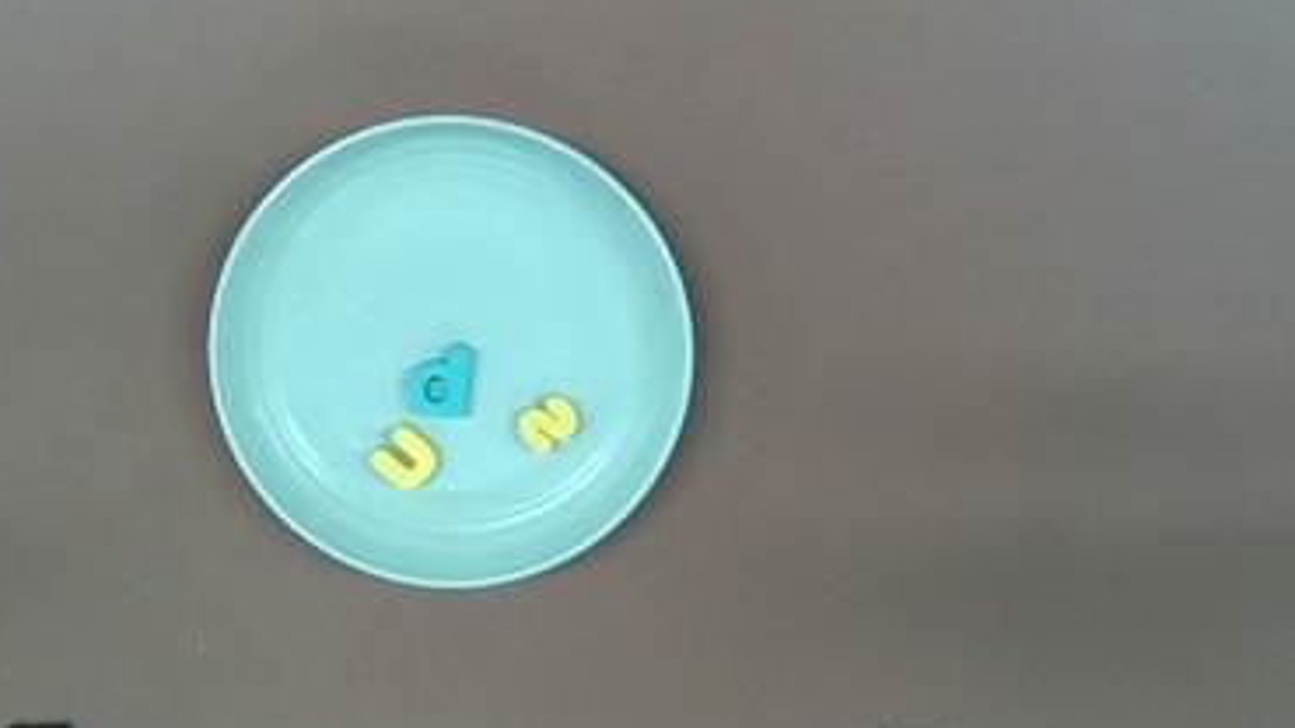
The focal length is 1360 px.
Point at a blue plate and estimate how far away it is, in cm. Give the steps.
Position in the image: (449, 281)
Endpoints: (211, 351), (691, 351)
Apparent size = 691 - 211 = 480 px
Physical size: about 19.7 cm
Distance = focal length * physical size / apparent size = 1360 * 19.7 / 480 = 55.8 cm
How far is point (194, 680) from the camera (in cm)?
60.4
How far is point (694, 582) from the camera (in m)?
0.596
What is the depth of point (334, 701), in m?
0.606
